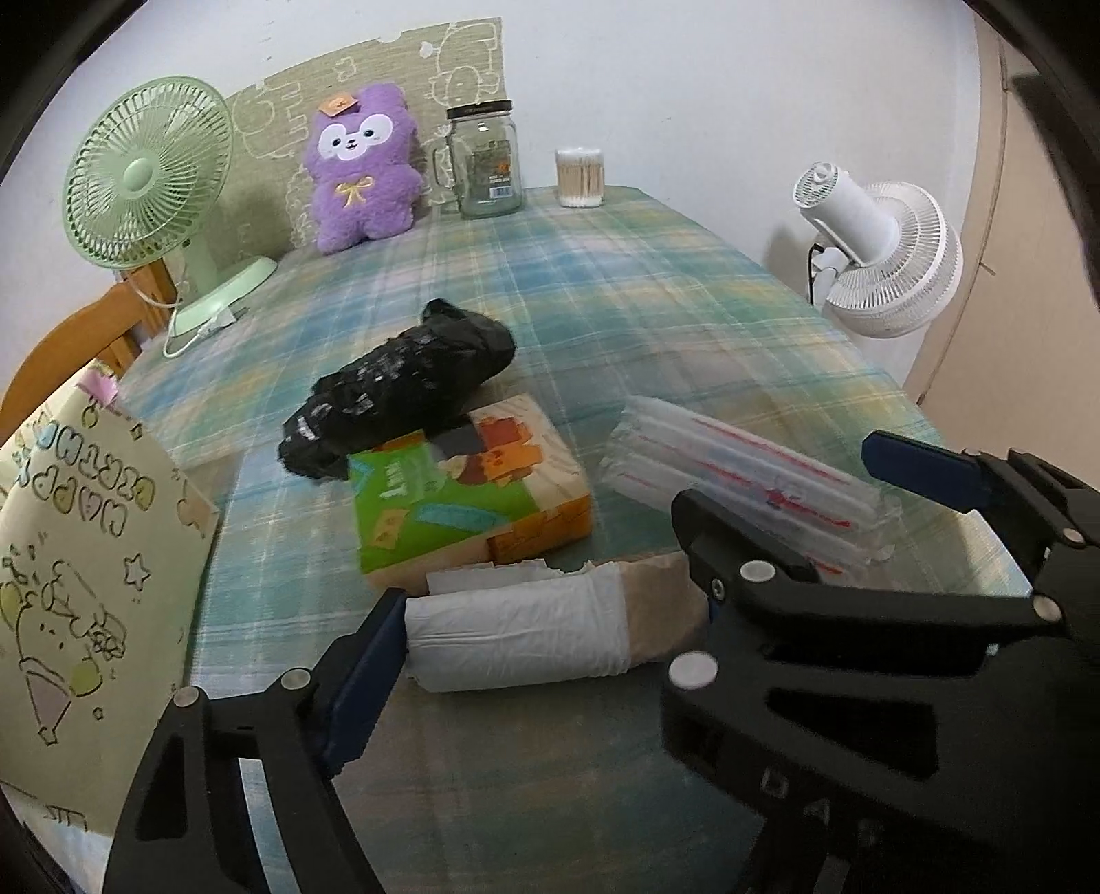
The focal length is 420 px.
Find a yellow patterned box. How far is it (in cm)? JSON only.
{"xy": [494, 488], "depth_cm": 12.1}
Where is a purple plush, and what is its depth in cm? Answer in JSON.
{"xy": [357, 153], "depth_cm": 32.2}
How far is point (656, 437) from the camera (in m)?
0.134
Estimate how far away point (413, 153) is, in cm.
37.4
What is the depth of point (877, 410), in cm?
17.1
